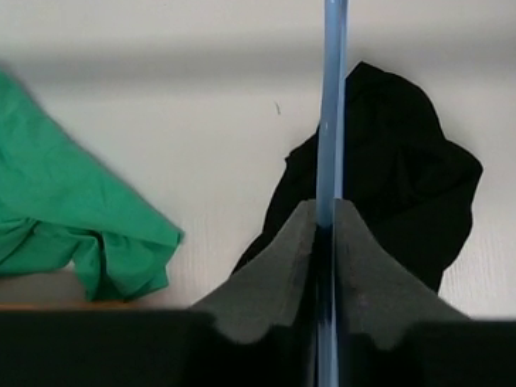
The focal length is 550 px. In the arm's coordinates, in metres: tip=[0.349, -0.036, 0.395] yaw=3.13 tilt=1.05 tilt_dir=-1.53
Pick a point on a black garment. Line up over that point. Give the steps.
Black garment: at (410, 179)
Spot straight below the gripper: (366, 233)
Offset right in the picture ≈ 0.041 m
Offset up in the picture ≈ 0.047 m
Picture right, in the arm's axes = (cos(yaw), sin(yaw)) = (cos(3.13), sin(3.13)) = (-1.000, 0.012)
Picture up, in the arm's axes = (-sin(yaw), cos(yaw)) = (-0.012, -1.000)
Move = offset right × picture right + offset up × picture up = 0.041 × (-1.000, 0.012) + 0.047 × (-0.012, -1.000) = (-0.042, -0.047) m
New position = tip + move = (0.349, -0.036) + (-0.042, -0.047) = (0.307, -0.083) m
Distance to move = √((-0.042)² + (-0.047)²) = 0.063 m
Already lined up (within 0.02 m)? 0.063 ≥ 0.02, so no
